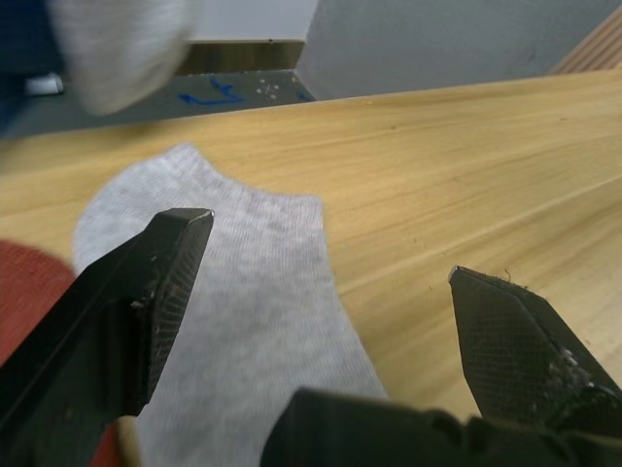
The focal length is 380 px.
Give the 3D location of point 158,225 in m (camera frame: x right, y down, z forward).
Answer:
(-0.033, -0.002, 0.080)

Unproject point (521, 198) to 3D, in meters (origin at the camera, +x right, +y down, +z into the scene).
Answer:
(0.129, -0.021, 0.237)

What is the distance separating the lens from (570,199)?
24.5cm

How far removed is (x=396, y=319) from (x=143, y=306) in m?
0.13

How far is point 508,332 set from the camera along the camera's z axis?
0.08 metres

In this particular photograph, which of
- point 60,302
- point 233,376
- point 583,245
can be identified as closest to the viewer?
point 60,302

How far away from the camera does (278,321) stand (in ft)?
0.51

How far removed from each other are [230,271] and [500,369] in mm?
112

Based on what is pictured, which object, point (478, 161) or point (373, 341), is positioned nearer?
point (373, 341)

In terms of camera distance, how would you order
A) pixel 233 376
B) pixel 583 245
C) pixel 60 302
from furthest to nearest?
1. pixel 583 245
2. pixel 233 376
3. pixel 60 302

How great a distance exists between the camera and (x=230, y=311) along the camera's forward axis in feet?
0.50

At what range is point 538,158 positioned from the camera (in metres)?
0.27

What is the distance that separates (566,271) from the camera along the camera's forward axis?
0.21 meters

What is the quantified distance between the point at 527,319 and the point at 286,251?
11.8 cm

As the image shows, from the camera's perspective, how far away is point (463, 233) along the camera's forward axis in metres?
0.21

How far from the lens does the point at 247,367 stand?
0.461ft

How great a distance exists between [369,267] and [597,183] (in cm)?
19.5

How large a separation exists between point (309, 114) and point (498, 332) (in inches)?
7.56

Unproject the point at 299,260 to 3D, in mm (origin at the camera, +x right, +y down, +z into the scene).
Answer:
(-7, 13, 177)

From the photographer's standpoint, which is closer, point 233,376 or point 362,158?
point 233,376

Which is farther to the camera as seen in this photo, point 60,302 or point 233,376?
point 233,376

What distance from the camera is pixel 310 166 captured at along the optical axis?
0.22m

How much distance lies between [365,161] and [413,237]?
5.7cm
